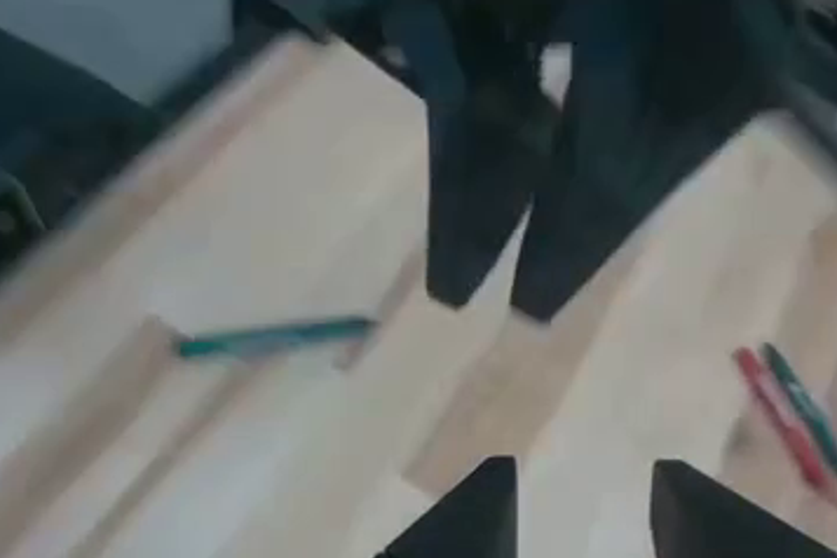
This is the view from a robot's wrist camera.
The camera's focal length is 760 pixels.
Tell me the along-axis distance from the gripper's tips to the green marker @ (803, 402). The green marker @ (803, 402) is 29.5cm ahead.
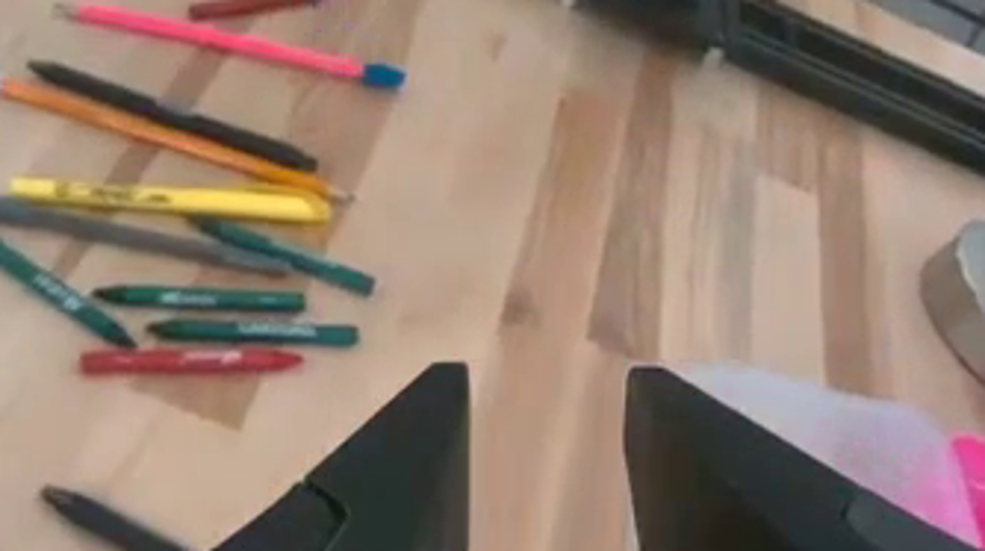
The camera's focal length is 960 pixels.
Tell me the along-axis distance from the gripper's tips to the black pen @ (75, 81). The black pen @ (75, 81) is 35.2cm ahead.
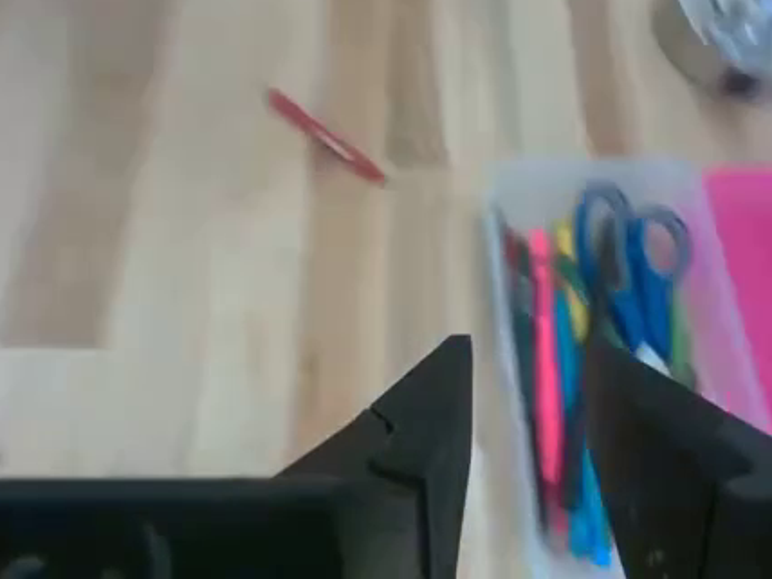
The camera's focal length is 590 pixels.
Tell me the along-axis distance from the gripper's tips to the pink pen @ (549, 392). The pink pen @ (549, 392) is 15.1cm ahead.
